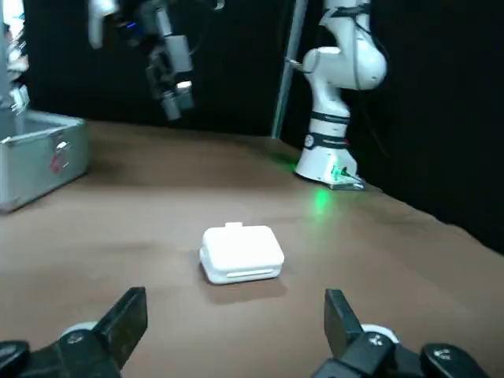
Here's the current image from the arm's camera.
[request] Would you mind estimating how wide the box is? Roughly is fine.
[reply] 12 centimeters
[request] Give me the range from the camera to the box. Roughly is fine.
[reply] 41 centimeters
